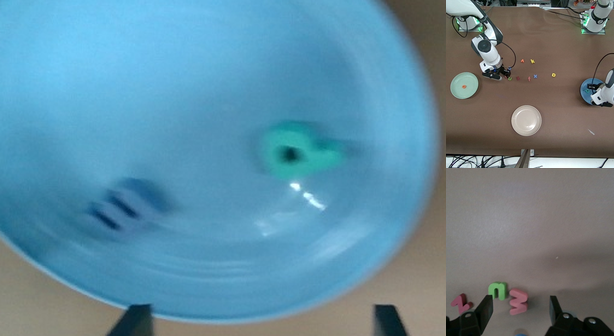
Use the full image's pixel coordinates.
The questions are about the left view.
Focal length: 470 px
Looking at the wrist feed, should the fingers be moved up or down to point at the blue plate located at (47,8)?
up
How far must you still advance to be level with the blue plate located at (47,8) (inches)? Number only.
0.6
